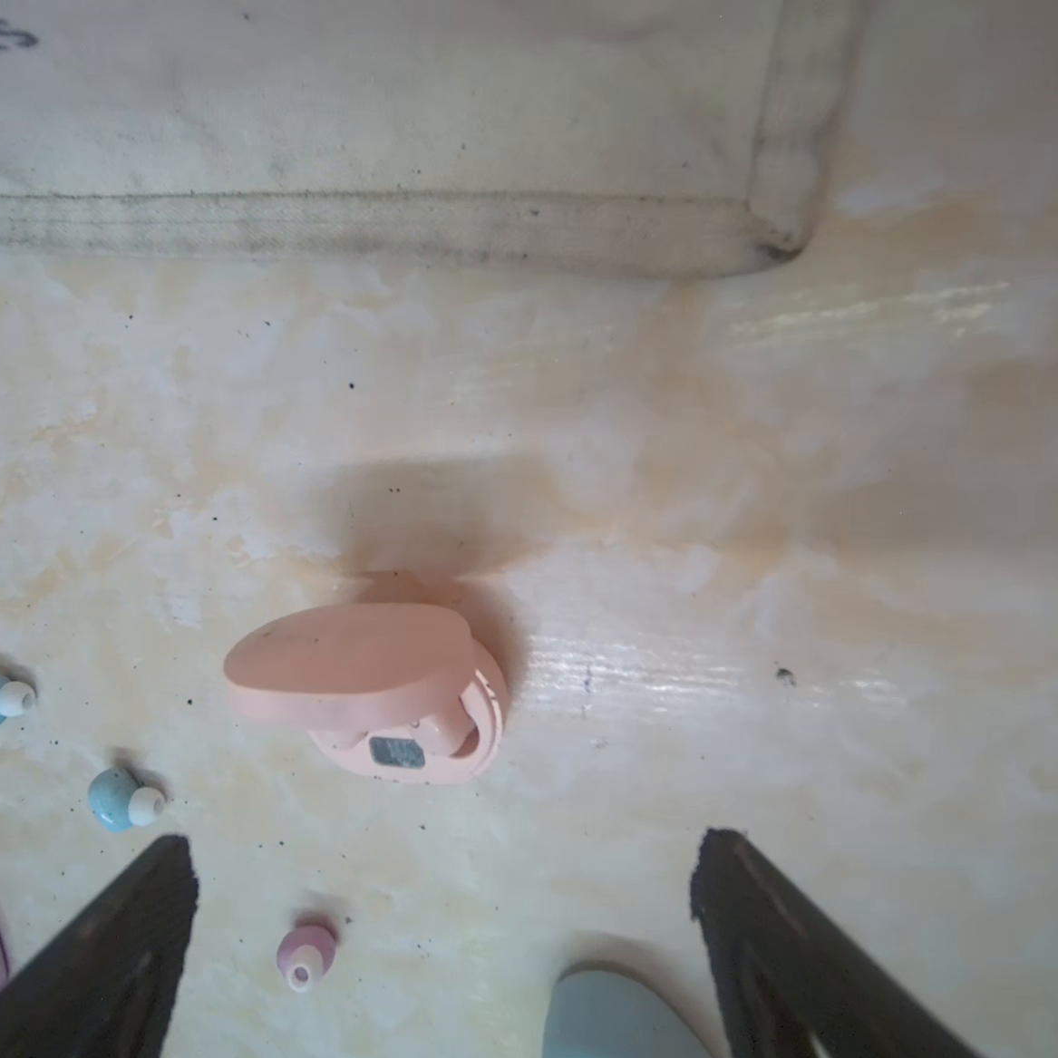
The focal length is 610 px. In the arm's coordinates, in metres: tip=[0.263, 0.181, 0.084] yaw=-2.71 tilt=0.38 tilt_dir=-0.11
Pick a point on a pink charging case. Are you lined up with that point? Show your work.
Pink charging case: pixel (376, 697)
Spot straight below the gripper: (533, 653)
Error right in the image ~ -0.021 m
Error up in the image ~ 0.011 m (measured in the arm's xy plane; from this camera angle, the point appears below the landing spot)
Image right, in the arm's axes = (cos(yaw), sin(yaw)) = (cos(-2.71), sin(-2.71)) = (-0.908, -0.418)
Image up, in the arm's axes = (-sin(yaw), cos(yaw)) = (0.418, -0.908)
Move = error right * image right + error up * image up = -0.021 * (-0.908, -0.418) + 0.011 * (0.418, -0.908) = (0.024, -0.001) m
Target = tip + move = (0.263, 0.181) + (0.024, -0.001) = (0.287, 0.180) m
Distance to move = sqrt(0.024**2 + (-0.001)**2) = 0.024 m
Lined up (within 0.02 m)? 0.024 >= 0.02, so no
